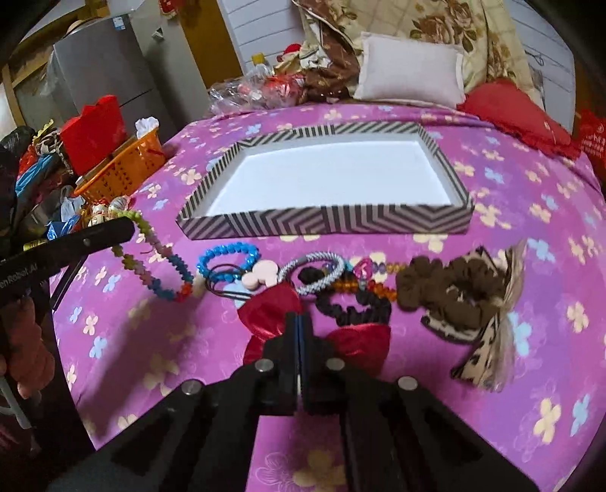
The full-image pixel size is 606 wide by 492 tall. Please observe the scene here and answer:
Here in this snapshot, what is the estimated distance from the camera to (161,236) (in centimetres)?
31.5

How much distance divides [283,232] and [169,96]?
1.89 meters

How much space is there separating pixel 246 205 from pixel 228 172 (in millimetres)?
109

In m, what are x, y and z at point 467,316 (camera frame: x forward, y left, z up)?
(0.119, -0.118, -0.039)

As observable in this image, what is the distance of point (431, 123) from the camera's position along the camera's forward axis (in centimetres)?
35.8

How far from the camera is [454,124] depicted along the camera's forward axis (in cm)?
34.8

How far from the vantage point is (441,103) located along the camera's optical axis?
0.51 meters

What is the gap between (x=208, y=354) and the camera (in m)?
0.18

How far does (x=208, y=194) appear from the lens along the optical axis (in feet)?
1.04

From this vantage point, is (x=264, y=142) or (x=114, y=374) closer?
(x=114, y=374)

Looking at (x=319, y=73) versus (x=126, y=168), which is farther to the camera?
(x=319, y=73)

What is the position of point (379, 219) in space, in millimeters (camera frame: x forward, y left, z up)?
(197, -79, 36)

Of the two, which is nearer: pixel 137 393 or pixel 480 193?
pixel 137 393

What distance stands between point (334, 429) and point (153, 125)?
768 mm

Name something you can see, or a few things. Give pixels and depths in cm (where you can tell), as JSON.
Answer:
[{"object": "empty striped tray", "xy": [325, 221], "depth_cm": 21.4}, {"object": "multicoloured bead bracelet", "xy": [159, 260]}, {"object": "red bow", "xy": [273, 314], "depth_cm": 15.8}]

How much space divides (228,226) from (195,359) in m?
0.14

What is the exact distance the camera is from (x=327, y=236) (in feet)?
0.75

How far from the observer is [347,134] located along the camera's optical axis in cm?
33.9
